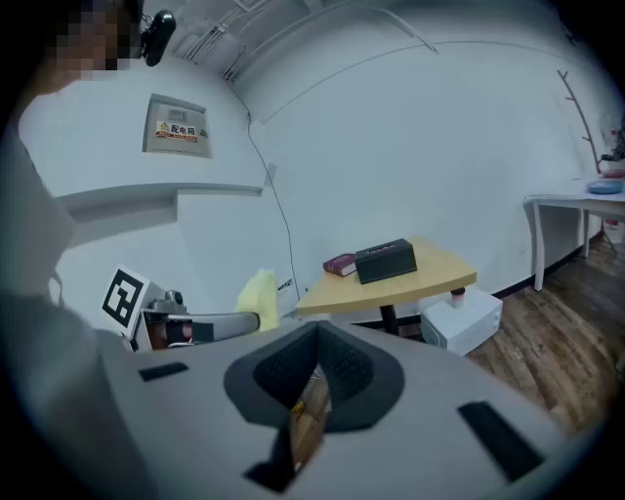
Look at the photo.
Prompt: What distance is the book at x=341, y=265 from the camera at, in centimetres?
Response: ~67.5 centimetres

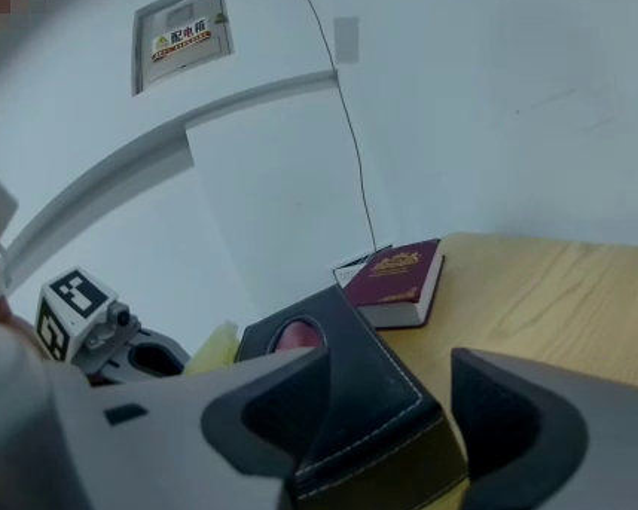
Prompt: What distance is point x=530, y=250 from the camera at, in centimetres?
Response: ~27.2 centimetres

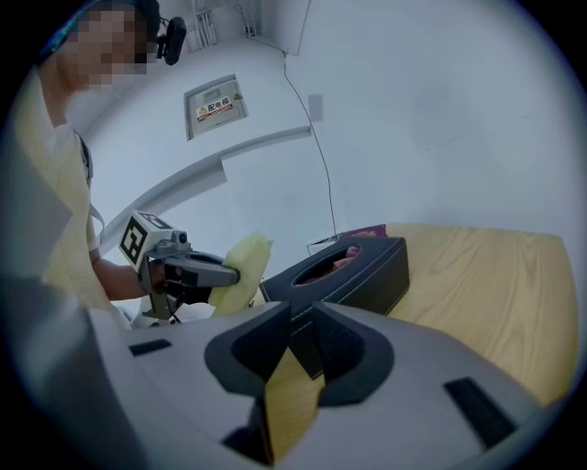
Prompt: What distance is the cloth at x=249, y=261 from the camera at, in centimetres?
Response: ~19.2 centimetres

